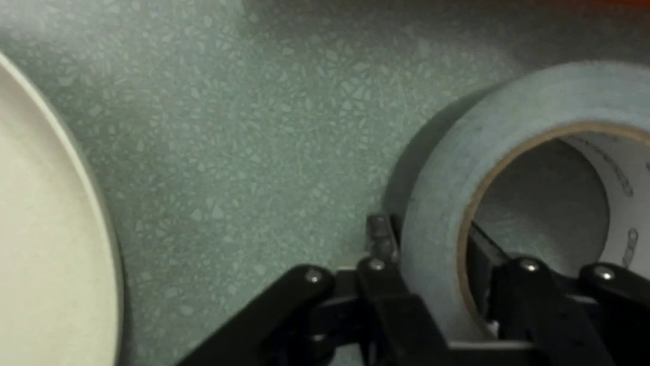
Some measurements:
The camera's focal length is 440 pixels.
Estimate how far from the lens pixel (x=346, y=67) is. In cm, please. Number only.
18.6

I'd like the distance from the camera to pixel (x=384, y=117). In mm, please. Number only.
187

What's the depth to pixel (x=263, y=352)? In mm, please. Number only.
94

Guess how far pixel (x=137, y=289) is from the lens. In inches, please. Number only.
8.0

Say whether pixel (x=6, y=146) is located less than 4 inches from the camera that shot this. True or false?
False

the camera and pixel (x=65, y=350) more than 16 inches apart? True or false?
False

